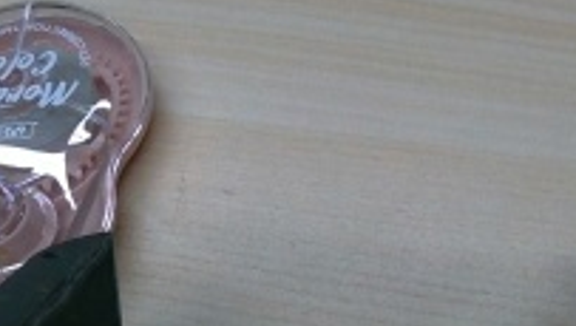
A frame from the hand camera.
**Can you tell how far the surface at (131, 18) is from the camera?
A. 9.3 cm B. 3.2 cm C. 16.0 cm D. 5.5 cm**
C

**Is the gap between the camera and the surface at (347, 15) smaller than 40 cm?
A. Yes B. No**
A

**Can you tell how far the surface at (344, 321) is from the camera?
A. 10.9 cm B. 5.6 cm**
A

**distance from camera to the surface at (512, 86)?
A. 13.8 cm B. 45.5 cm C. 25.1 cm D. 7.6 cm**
A

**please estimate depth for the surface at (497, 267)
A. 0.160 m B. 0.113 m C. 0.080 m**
B

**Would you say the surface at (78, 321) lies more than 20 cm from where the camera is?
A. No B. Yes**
A

